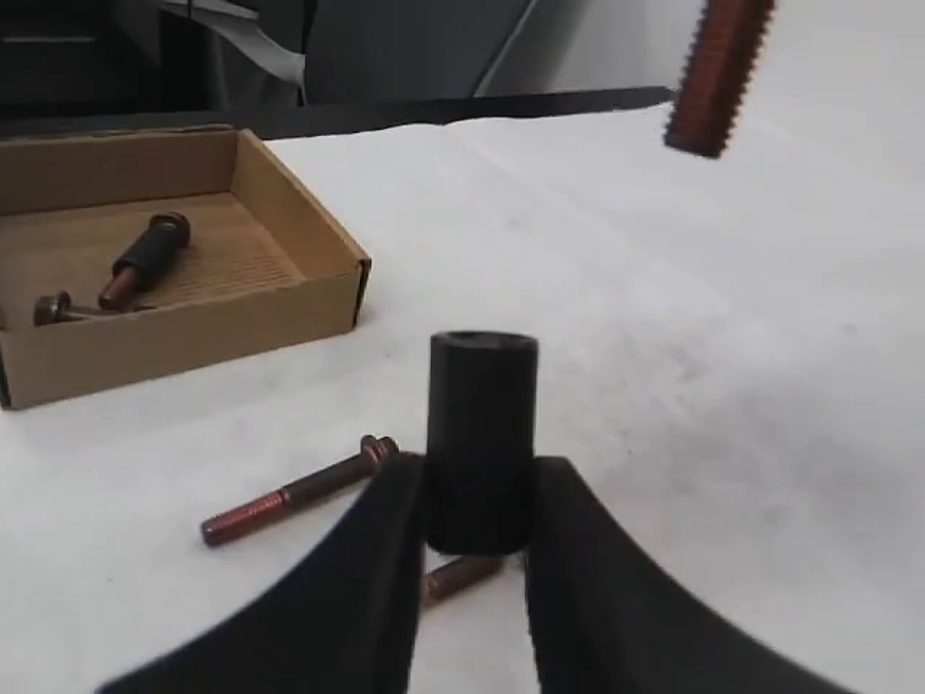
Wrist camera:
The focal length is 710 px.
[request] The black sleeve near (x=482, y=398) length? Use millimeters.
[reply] About 35 mm.
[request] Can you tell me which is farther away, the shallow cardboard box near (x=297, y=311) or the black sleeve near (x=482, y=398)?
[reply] The shallow cardboard box.
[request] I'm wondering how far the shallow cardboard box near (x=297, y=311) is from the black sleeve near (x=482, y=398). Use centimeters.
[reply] About 23 cm.
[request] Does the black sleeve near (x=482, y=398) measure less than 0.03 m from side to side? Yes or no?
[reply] Yes.
